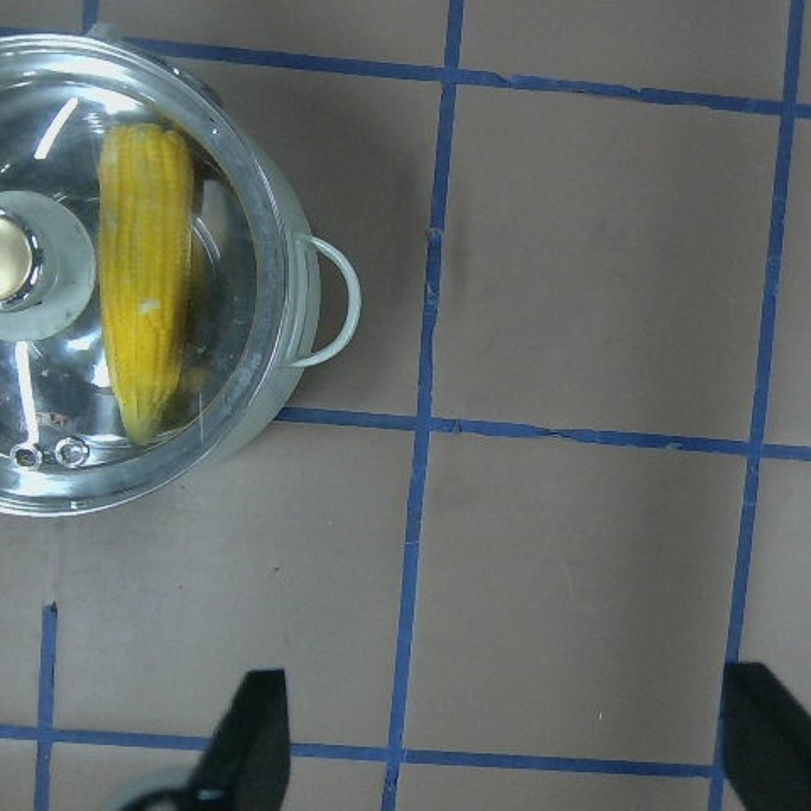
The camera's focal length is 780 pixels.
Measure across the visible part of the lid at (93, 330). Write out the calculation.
True span ≈ 24.2 cm
Endpoints: (93, 39), (93, 509)
Span in the image = 509 − 39 = 470 px
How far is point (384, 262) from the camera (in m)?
0.538
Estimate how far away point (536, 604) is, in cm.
55.7
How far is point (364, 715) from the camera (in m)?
0.556
